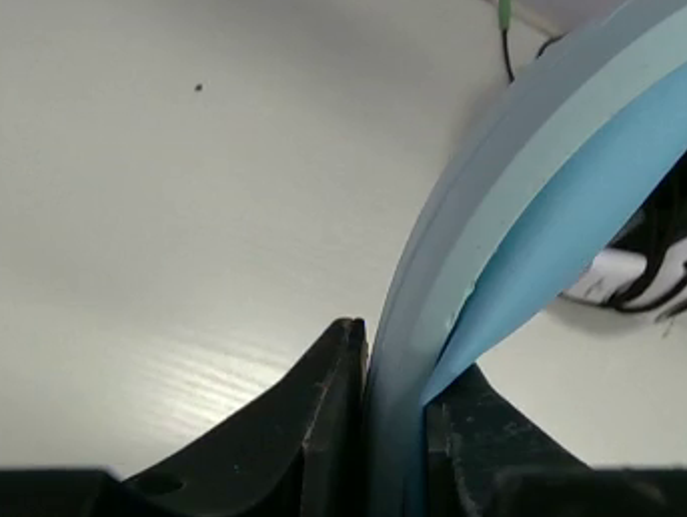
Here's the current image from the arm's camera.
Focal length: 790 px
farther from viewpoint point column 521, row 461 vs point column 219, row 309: Point column 219, row 309
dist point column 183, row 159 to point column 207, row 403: 12.8 cm
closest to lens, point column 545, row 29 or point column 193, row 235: Point column 193, row 235
